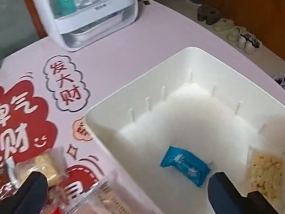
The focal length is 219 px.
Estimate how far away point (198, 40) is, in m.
0.52
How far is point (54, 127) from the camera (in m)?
0.42
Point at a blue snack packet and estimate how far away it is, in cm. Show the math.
Location: (185, 166)
Edges: (181, 173), (192, 153)
Apparent size = sqrt((192 - 181)^2 + (173 - 153)^2) = 23 px
Real size ≈ 3.4 cm
Distance = focal length * real size / apparent size = 219 * 3.4 / 23 = 32.4 cm
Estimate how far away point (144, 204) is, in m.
0.31
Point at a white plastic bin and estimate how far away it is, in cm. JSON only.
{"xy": [91, 119], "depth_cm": 32.0}
